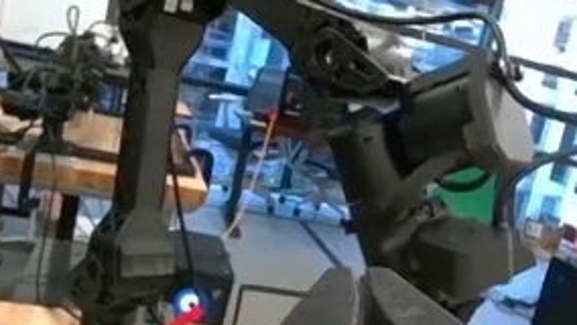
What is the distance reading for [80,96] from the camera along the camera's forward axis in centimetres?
180.1

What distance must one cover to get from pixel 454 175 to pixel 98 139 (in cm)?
156.0

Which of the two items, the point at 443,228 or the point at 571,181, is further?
the point at 571,181

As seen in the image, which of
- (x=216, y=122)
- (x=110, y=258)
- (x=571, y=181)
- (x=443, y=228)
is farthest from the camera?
(x=571, y=181)

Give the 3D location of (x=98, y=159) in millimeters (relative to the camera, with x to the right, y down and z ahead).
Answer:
(-470, -7, 1662)

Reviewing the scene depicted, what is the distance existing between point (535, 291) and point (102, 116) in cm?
298.6

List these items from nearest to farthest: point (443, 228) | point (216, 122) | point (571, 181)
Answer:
point (443, 228), point (216, 122), point (571, 181)

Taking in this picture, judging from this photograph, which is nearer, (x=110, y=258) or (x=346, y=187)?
(x=346, y=187)

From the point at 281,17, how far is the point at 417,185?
17.6 cm

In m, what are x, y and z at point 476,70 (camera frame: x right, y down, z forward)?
(0.116, -0.057, 0.406)

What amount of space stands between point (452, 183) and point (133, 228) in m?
0.329

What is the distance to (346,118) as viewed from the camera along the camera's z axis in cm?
46.7

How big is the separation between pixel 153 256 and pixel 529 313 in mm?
3657

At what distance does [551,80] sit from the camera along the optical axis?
467.7 centimetres

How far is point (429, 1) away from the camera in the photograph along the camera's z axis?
4.450 m

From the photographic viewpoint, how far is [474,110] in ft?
1.297

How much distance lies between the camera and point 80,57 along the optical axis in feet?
6.000

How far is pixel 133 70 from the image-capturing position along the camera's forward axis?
638mm

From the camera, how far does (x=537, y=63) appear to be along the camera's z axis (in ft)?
15.230

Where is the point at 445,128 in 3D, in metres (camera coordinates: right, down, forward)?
(0.098, -0.021, 0.408)

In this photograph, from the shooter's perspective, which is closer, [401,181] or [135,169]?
[401,181]

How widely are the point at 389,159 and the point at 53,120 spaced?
1.471 m

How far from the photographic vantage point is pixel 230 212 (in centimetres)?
399.3
